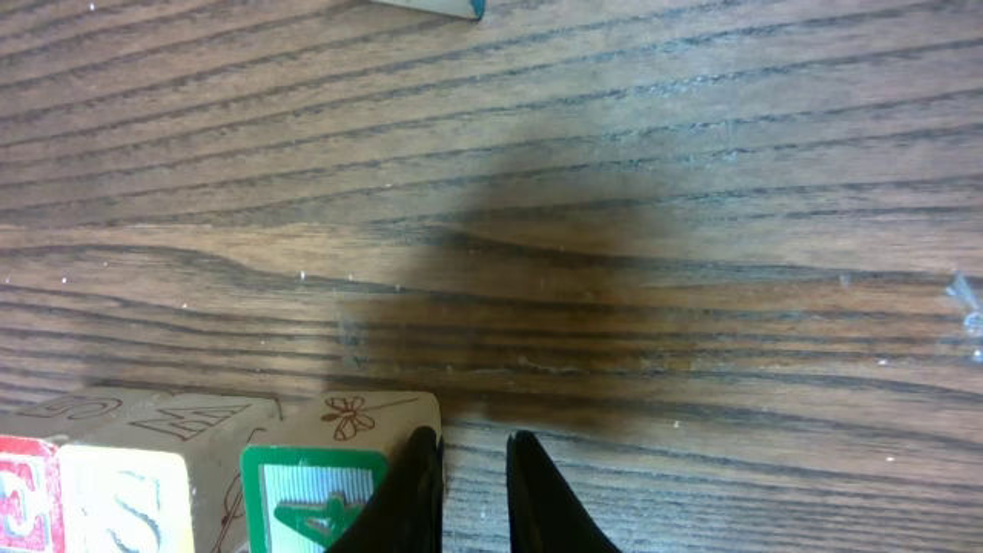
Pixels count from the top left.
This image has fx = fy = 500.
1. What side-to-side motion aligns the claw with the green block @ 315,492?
29 millimetres to the left.
